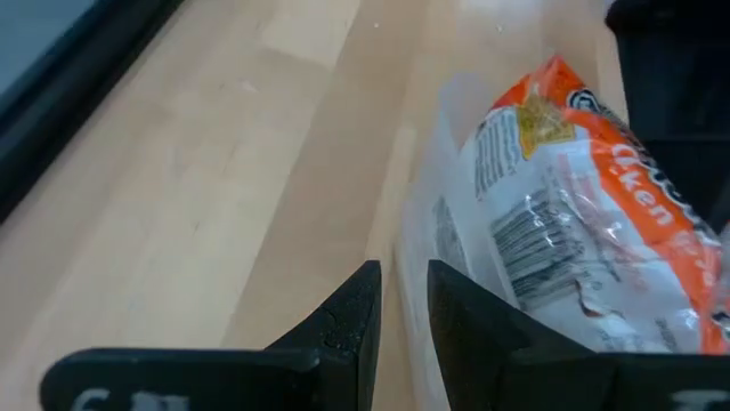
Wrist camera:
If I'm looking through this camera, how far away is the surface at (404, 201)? 19.6 centimeters.
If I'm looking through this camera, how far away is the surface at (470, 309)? 7.3 centimeters.
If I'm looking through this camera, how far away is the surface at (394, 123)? 21.8 centimeters.
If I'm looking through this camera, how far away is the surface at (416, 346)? 15.7 centimeters.
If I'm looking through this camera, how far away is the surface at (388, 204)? 19.3 centimeters.
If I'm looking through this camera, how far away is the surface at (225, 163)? 18.1 centimeters.
